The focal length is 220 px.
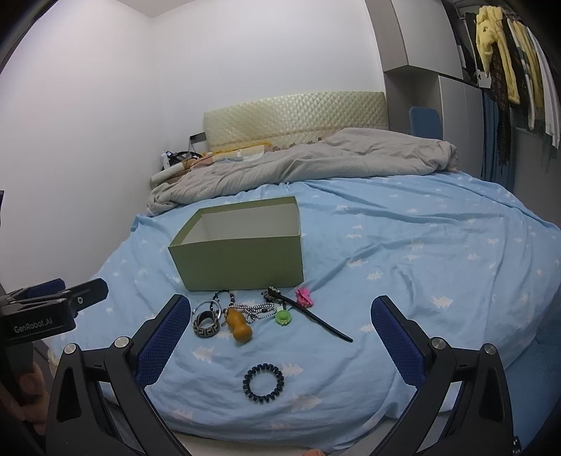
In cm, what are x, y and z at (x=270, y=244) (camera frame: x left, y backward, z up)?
(1.3, -34.9, -1.6)

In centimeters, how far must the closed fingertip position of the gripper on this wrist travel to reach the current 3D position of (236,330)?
19.1

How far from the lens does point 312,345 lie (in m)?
0.269

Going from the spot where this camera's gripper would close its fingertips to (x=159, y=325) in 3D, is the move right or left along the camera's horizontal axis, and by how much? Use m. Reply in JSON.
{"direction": "left", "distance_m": 0.054}

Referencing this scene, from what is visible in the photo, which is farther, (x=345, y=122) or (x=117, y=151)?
(x=345, y=122)

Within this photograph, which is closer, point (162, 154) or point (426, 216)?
point (426, 216)

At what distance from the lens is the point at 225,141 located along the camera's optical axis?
1.858 m

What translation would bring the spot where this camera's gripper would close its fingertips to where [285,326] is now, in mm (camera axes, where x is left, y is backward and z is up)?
(-10, -179, -103)

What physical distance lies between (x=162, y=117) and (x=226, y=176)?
5.083ft

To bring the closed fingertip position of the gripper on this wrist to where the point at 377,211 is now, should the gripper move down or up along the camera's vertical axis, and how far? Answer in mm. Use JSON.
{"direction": "up", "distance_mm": 101}

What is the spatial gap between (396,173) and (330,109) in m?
1.221

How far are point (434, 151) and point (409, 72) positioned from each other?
1255 millimetres

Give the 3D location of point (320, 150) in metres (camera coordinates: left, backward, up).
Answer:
(-0.234, -1.131, 0.468)

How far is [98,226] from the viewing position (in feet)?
3.185

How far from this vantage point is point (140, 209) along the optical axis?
142.6 centimetres

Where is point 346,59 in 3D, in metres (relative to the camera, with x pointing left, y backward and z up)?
(-0.666, -1.519, 1.707)

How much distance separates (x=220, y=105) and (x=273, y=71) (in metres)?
0.608

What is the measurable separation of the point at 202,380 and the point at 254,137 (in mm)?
1948

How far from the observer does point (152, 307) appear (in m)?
0.373

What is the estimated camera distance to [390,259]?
1.309 ft

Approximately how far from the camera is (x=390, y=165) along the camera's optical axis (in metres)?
0.858

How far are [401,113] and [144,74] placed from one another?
2535 millimetres

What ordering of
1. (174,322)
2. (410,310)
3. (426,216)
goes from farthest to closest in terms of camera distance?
(426,216)
(410,310)
(174,322)

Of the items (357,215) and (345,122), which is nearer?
(357,215)

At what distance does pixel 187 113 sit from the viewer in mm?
1787

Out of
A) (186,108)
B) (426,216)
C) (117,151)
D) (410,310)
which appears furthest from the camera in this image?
(186,108)

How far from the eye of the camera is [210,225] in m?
0.530
